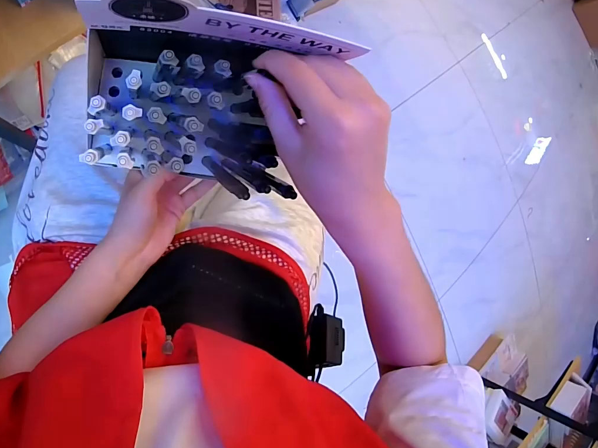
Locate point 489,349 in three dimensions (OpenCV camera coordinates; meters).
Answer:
(0.916, 0.557, 1.436)

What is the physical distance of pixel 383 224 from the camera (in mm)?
232

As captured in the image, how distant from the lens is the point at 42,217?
13.12 inches

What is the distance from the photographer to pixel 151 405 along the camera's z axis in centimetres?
19.4

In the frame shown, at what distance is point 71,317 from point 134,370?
0.433 feet

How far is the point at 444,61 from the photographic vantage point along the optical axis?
1.375 meters

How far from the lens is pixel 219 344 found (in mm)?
245

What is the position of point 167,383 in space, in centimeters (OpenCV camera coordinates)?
(-8.3, 10.7, 21.2)

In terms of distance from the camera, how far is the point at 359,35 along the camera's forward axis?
1.172 m

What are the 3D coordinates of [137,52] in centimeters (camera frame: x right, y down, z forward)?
(-12.5, -14.3, 25.0)

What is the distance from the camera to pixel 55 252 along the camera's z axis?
34.0cm

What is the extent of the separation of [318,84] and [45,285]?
36.5 centimetres

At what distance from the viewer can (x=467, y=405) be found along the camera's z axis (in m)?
0.255

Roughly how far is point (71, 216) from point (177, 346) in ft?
0.692

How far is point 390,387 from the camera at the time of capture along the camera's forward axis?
292 millimetres
